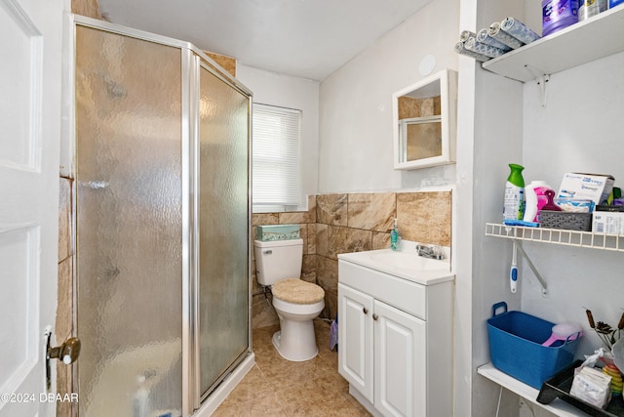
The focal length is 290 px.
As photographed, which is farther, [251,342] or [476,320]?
[251,342]

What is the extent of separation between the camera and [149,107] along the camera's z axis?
4.37 feet

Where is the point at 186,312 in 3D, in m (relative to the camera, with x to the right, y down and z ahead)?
(-0.64, 0.53, 1.46)

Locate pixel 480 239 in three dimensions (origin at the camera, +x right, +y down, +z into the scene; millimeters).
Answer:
(735, 136, 1253)

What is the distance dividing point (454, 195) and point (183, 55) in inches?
61.6

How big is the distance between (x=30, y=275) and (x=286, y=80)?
258 centimetres

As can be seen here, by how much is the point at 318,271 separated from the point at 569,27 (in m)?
2.37

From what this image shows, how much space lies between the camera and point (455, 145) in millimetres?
1539

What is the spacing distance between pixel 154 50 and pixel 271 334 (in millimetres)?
2265

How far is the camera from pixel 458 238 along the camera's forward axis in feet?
4.27

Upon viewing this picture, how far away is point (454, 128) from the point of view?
1.53 metres

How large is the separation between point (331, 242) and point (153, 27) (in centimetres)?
212

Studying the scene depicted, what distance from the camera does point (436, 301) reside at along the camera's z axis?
4.21ft

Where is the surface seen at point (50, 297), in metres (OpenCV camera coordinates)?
(-0.58, 0.20, 0.64)

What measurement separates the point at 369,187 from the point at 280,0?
4.41ft

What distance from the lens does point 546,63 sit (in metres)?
1.16

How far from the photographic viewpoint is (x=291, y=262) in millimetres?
2549

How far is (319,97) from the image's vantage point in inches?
114

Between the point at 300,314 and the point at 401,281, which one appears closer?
the point at 401,281

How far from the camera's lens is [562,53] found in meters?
1.07

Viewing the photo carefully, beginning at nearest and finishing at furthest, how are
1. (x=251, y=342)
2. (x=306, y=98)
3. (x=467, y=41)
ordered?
(x=467, y=41), (x=251, y=342), (x=306, y=98)

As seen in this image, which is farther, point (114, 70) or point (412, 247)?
point (412, 247)

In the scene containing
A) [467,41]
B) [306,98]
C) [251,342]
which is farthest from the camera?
[306,98]
